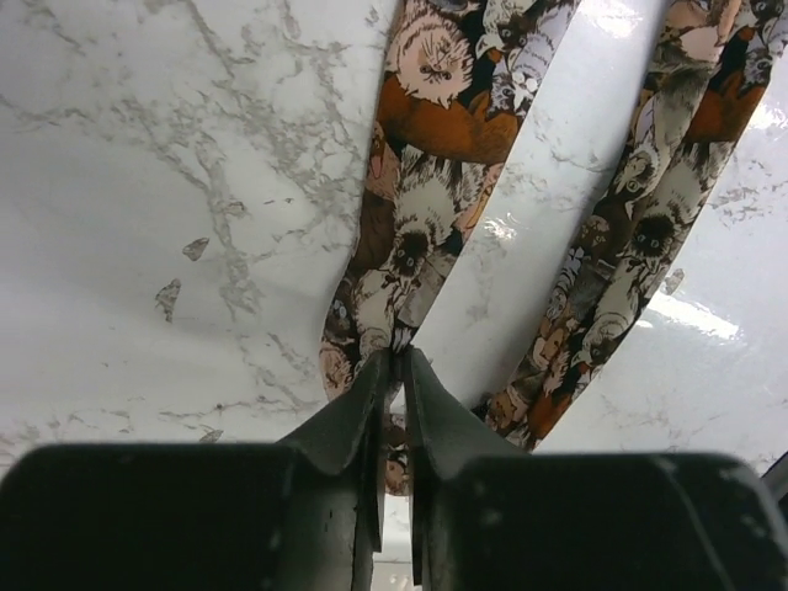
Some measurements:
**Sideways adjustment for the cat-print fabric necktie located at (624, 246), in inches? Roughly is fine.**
3 in to the right, more or less.

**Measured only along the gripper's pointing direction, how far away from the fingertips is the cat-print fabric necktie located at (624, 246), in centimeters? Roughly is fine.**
Something like 3 cm.

